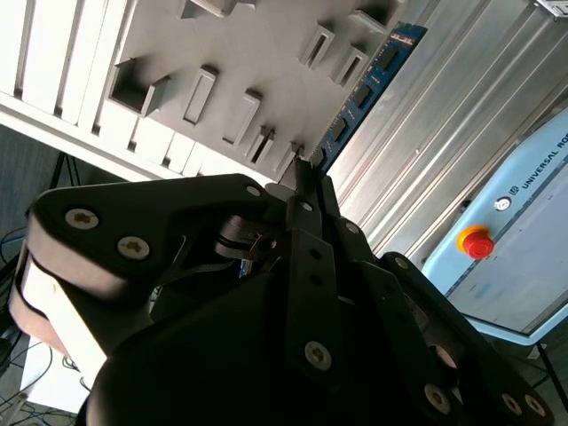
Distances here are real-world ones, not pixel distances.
Next, the distance between point (25, 87) and point (305, 55). 28.6 cm
How far does the camera sit from point (508, 248)? 40.6 cm
I want the one farther from the camera, point (25, 87) or point (35, 349). Point (35, 349)
Guess how far point (328, 41) is from the lens. 30.2 cm
